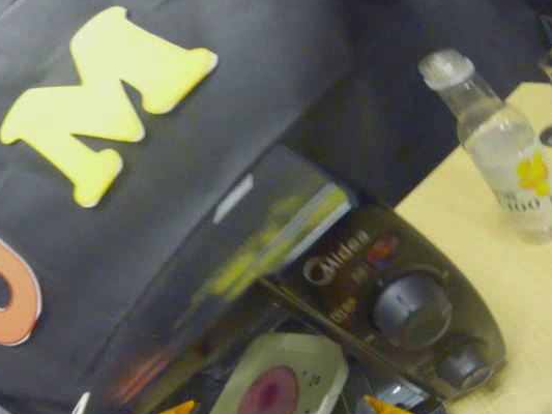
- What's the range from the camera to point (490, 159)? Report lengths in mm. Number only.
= 217
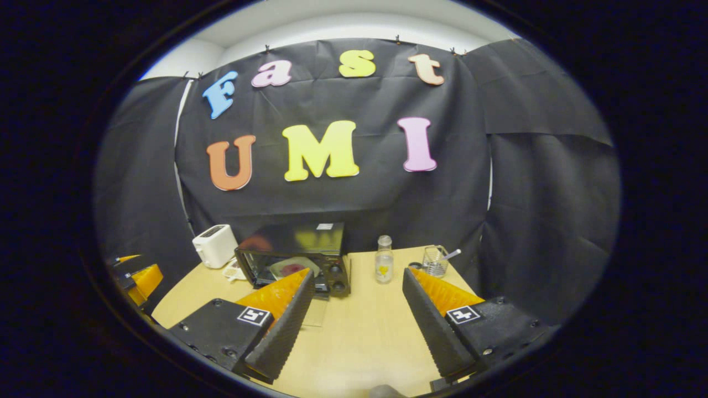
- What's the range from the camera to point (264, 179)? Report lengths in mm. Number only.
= 766
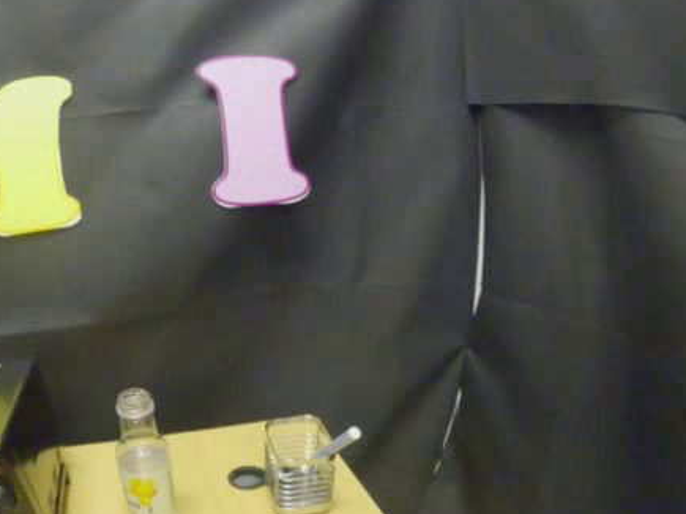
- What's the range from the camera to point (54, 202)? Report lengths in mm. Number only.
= 702
